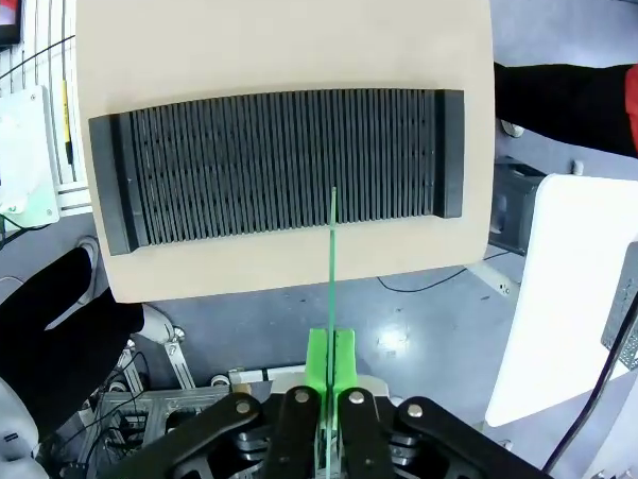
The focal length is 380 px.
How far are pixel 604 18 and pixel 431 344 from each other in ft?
6.665

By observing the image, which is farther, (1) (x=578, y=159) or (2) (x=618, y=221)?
(1) (x=578, y=159)

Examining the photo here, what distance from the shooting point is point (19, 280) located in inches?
51.01

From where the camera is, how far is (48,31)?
1.540ft

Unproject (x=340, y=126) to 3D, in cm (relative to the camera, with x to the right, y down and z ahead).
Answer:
(2.7, -14.3, 47.0)

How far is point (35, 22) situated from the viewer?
0.458m

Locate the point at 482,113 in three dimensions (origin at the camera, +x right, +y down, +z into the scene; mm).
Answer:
(248, -193, 520)

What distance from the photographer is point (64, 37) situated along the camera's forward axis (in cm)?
47.9

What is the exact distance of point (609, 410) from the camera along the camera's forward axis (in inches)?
106.33

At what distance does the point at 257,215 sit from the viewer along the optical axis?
488mm

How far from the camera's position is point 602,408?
2.626 meters

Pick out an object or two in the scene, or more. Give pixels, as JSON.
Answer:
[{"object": "BCB", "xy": [333, 260]}]

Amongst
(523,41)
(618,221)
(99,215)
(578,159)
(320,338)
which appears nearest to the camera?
(320,338)

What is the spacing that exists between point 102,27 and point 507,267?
1.829m

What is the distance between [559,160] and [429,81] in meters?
1.503

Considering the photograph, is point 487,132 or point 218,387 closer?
point 487,132

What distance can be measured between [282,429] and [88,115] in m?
0.495

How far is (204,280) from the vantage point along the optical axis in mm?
521
